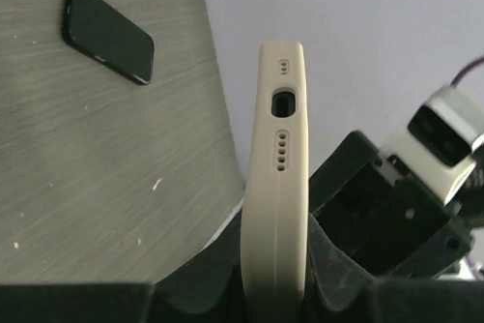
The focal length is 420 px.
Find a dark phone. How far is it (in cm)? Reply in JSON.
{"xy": [101, 35], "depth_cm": 51.3}
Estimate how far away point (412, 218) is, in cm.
27.6
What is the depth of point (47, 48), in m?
0.449
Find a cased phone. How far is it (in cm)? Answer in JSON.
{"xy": [275, 197], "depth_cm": 8.2}
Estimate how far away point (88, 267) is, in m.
0.487
